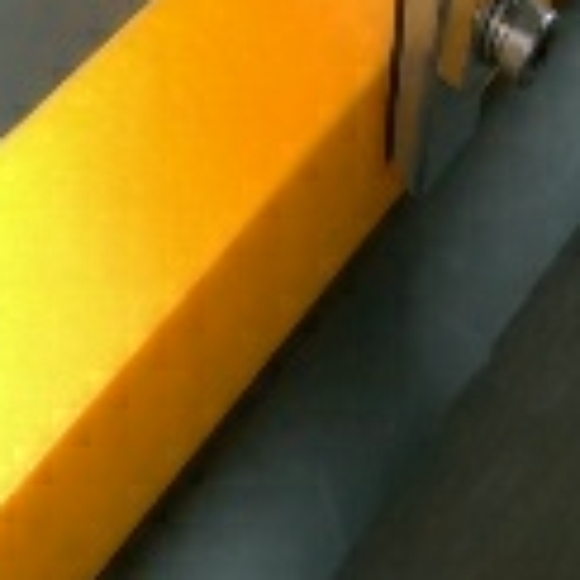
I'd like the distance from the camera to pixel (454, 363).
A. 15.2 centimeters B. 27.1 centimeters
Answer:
A
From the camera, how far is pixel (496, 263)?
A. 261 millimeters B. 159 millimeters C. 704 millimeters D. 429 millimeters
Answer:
B
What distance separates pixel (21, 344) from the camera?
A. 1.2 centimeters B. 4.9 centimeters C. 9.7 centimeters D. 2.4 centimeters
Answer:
C
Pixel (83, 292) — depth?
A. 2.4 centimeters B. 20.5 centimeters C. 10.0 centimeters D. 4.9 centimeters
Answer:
C
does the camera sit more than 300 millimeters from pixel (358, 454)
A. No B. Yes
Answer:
A
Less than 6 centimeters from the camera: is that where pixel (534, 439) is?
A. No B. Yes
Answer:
A
